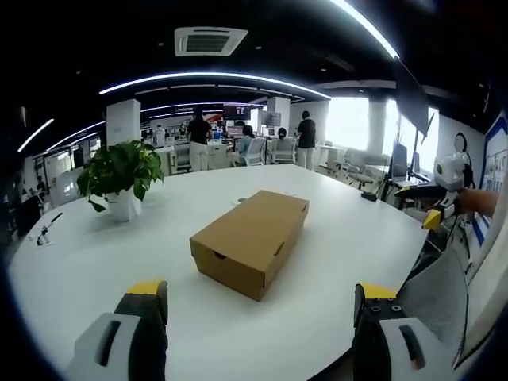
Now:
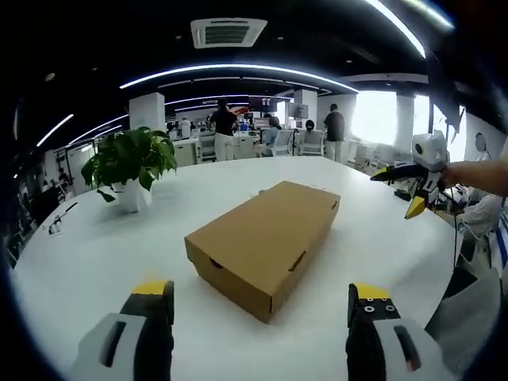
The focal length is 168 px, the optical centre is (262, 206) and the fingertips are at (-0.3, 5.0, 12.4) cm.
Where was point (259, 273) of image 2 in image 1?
[253, 258]
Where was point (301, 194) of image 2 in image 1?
[276, 201]
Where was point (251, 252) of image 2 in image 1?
[244, 245]
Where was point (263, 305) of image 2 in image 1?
[256, 283]
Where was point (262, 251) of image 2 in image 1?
[252, 243]
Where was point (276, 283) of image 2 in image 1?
[267, 263]
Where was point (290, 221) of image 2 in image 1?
[270, 222]
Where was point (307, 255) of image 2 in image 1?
[286, 246]
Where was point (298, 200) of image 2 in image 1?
[275, 206]
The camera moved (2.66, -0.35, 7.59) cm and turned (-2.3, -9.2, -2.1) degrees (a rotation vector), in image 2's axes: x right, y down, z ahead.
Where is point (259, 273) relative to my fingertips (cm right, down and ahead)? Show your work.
Match in image 1: (253, 258)
Lens distortion: small
With the camera's turn undone = (253, 258) rotated by (2.3, 9.2, 2.1) degrees = (278, 251)
Parallax in y = 251 − 273 = -22 px
Pixels from centre = 251 − 206 = 45 px
Depth = (focal length × move down − pixels from centre × move ahead) ÷ parallax = (168 × (-0.35) − 45 × 7.59) ÷ (-22) = (-58.8 − 341.55) ÷ (-22) = -400.35 ÷ (-22) = 18.2 cm
Right of the camera ≈ -0.3 cm
Down from the camera ≈ 7.6 cm
From the fingertips = (right, down, depth) − fingertips = (-0.3, 7.6, 18.2) − (-0.3, 5.0, 12.4) = (0.0, 2.6, 5.8) cm
If I closed now, would that point be between the fingertips? no
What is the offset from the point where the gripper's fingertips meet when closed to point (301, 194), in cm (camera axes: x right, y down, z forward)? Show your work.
Match in image 1: (276, 201)
Lens distortion: small
With the camera's turn undone = (276, 201) rotated by (2.3, 9.2, 2.1) degrees = (304, 195)
Parallax in x = 304 − 301 = 3 px, too small to triangulate
Depth ≈ 36.2 cm
Right of the camera ≈ 8.6 cm
Down from the camera ≈ -2.8 cm
From the fingertips = (right, down, depth) − fingertips = (8.6, -2.8, 36.2) − (-0.3, 5.0, 12.4) = (8.9, -7.8, 23.8) cm
If I closed now, would that point be between the fingertips? no
